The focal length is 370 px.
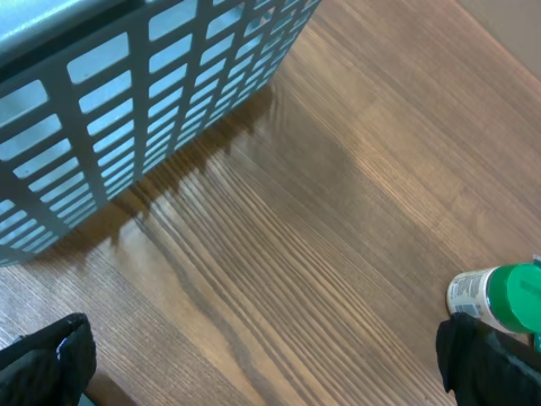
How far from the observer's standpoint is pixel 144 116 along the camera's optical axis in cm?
22.0

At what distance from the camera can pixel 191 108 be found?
0.891ft

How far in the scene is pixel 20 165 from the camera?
6.34 inches

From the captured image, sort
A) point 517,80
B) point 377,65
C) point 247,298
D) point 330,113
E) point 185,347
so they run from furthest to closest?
point 517,80 → point 377,65 → point 330,113 → point 247,298 → point 185,347

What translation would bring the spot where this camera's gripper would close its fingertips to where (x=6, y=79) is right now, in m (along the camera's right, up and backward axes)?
(-0.081, 0.072, -0.017)

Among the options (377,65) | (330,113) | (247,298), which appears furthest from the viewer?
(377,65)

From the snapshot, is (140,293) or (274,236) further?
(274,236)

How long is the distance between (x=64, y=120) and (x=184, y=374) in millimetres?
248

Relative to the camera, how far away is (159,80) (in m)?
0.204

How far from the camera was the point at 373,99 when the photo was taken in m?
0.479

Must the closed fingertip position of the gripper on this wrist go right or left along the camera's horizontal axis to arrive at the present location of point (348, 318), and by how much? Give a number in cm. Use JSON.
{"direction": "right", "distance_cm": 8.1}

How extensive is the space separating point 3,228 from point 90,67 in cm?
12.8

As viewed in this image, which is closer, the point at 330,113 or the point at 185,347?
the point at 185,347

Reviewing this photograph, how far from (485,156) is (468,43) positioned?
0.199 metres

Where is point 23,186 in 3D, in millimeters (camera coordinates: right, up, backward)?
(-123, 8, -181)

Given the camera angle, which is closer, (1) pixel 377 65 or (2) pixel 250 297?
(2) pixel 250 297

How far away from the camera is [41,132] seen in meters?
0.151

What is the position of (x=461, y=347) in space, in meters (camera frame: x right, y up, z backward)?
(0.047, -0.036, -0.090)

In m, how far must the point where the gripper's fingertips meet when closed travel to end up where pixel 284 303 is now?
0.277

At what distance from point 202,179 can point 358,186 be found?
0.597 feet

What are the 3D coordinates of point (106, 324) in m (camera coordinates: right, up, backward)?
(-0.142, -0.105, -0.316)

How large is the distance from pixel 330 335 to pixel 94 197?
25.4cm

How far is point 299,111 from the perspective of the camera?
1.448ft

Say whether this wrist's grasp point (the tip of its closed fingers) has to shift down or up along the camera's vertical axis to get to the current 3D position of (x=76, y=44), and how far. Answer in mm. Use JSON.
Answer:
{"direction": "up", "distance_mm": 87}

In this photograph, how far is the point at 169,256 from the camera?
348 mm

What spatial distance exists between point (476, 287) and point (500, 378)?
1.129ft

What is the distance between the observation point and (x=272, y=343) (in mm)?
349
